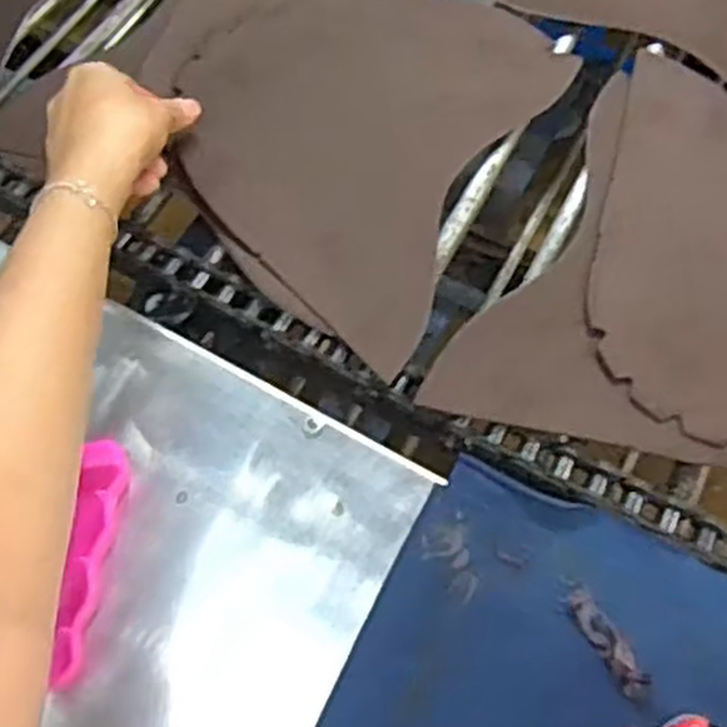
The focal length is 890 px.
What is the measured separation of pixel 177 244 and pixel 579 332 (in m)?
0.240

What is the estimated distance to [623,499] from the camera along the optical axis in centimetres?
47.2

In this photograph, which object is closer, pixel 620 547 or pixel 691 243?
pixel 620 547

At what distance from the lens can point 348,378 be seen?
495mm

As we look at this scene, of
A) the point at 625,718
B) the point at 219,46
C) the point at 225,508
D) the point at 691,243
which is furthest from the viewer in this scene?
the point at 219,46

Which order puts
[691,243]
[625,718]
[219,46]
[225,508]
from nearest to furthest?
1. [625,718]
2. [225,508]
3. [691,243]
4. [219,46]

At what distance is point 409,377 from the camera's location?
1.620 ft

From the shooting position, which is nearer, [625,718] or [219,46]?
[625,718]

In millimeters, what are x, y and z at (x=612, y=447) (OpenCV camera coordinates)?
(131, 42, 477)

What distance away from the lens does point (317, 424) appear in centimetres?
46.9

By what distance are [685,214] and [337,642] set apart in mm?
313

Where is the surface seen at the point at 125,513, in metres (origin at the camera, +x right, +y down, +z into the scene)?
(-0.115, 0.071, 0.453)

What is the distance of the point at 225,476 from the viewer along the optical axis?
1.523 ft

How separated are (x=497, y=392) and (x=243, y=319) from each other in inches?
5.81

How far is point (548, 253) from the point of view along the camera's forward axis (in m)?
0.521

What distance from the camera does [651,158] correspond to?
1.771ft

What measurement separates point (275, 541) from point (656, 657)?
18.0 cm

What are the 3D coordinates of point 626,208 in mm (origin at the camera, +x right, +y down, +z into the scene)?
(158, -93, 525)

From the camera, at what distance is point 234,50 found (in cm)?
58.1

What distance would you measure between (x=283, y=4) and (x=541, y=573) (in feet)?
1.339

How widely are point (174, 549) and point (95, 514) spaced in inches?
1.69

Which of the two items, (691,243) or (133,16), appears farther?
(133,16)

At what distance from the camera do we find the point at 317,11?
1.951ft
